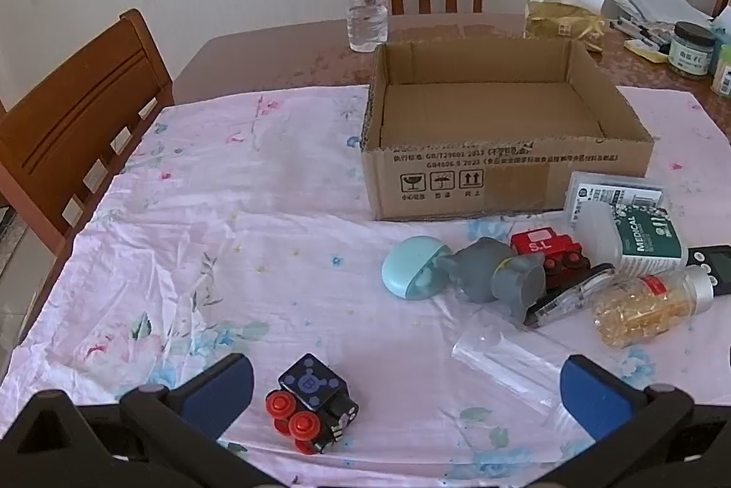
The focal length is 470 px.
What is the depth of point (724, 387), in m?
0.278
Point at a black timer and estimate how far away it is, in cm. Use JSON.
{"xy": [716, 259], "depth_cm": 35.3}
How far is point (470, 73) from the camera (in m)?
0.560
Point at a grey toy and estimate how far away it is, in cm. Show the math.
Pixel: (488, 271)
Opposite edges: (454, 253), (543, 293)
Size in the image = √((543 − 454)² + (293 − 253)²) = 98 px
Physical size ≈ 7.0 cm
Depth = focal length × physical size ÷ size in the image = 470 × 7.0 ÷ 98 = 33.6 cm
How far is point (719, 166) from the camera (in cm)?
45.4
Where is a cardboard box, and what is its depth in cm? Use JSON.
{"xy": [470, 125], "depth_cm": 50.0}
